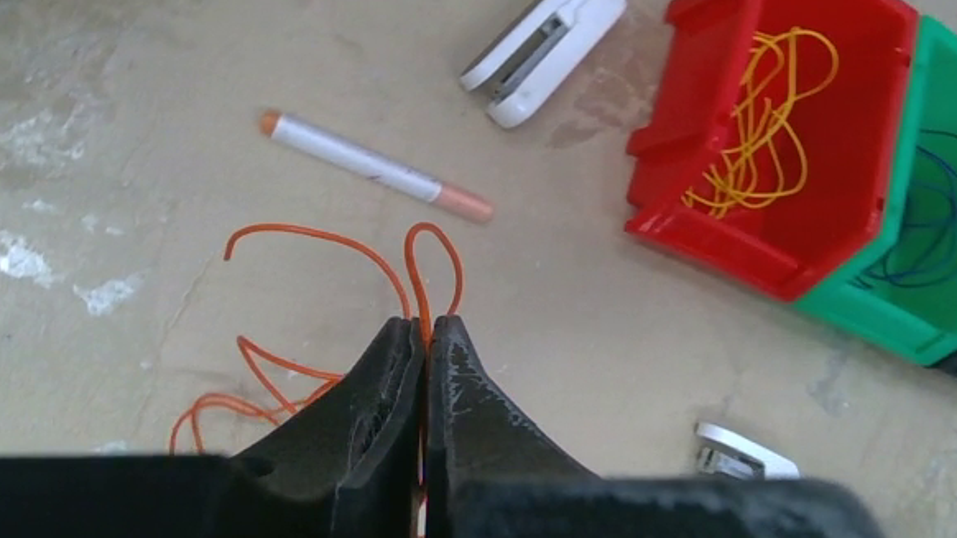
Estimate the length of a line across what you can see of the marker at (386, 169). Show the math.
Physical size ≈ 12.5 cm
Endpoints: (260, 118), (493, 213)
Size in the image = √((493 - 260)² + (213 - 118)²) = 252 px
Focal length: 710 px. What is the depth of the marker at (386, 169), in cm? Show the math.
Distance = focal length × physical size / size in the image = 710 × 12.5 / 252 = 35.2 cm
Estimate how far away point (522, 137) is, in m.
0.390
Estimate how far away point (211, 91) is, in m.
0.330
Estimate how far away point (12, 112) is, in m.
0.298
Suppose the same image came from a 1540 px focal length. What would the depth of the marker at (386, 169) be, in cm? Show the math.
Distance = focal length × physical size / size in the image = 1540 × 12.5 / 252 = 76.4 cm
